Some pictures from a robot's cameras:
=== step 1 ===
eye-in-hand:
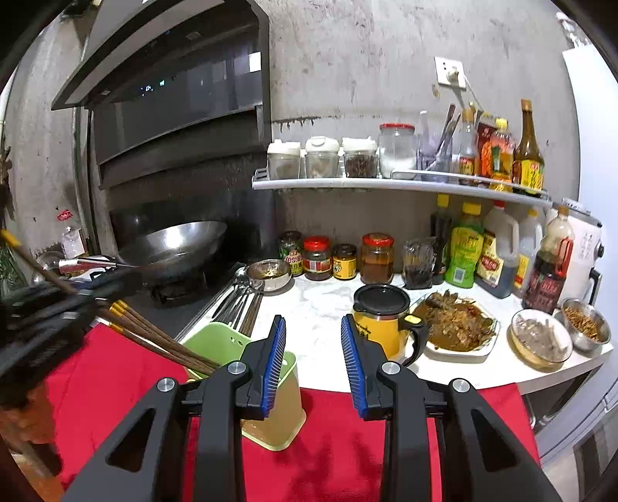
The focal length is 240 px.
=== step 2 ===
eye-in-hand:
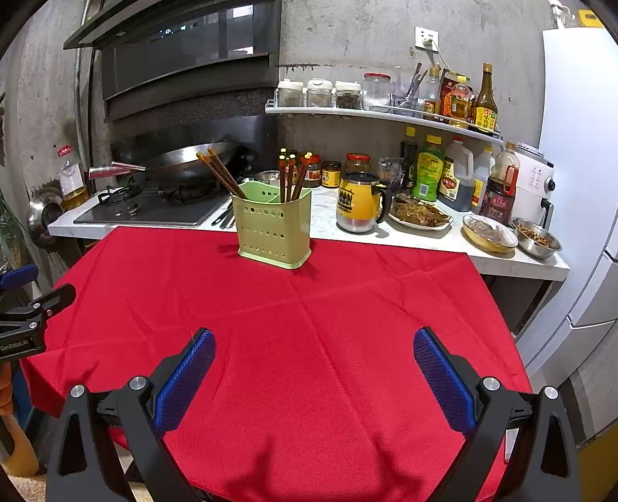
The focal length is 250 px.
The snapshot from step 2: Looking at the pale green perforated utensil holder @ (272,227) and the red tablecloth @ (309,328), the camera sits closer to the red tablecloth.
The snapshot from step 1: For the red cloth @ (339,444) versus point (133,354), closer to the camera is the red cloth @ (339,444).
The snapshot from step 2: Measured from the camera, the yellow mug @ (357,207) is 0.547 meters away.
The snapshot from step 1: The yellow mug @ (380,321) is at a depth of 0.318 meters.
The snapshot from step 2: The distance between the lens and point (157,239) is 0.557 meters.
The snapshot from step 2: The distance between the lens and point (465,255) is 0.511 meters.
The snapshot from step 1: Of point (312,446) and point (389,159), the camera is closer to point (312,446).
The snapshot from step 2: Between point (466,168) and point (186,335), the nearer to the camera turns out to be point (186,335).
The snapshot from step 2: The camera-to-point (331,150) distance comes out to 0.862 meters.
